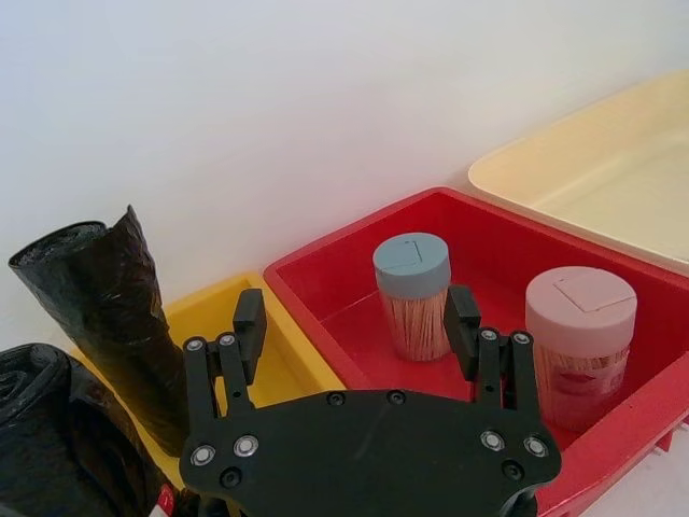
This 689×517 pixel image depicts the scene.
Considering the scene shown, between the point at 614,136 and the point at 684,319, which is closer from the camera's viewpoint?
the point at 684,319

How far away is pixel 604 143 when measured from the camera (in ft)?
1.64

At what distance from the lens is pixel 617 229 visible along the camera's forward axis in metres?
0.41

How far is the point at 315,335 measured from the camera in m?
0.27

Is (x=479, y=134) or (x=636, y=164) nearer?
(x=479, y=134)

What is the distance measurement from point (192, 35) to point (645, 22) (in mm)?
516

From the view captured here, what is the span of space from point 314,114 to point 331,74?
0.03m

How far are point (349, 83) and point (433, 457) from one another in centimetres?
30.7

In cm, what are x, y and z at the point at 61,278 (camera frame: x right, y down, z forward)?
(-14.0, 0.9, 20.9)

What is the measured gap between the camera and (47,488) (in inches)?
4.97

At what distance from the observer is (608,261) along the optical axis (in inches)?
10.32

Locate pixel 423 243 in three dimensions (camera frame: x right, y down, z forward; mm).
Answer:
(57, -12, 305)

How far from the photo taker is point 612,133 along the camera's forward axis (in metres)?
0.50

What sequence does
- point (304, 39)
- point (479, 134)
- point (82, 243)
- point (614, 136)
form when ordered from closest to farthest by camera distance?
1. point (82, 243)
2. point (304, 39)
3. point (479, 134)
4. point (614, 136)

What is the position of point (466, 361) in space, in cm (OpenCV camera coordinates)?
(4.3, 3.6, 14.9)

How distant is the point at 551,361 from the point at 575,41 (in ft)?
1.28

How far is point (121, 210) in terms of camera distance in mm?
299

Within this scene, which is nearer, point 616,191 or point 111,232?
point 111,232

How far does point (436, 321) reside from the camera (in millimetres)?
303

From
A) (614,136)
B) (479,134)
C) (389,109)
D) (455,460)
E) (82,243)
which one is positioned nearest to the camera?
(455,460)

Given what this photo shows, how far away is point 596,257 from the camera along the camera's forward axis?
270mm

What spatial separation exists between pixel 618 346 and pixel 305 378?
0.574ft
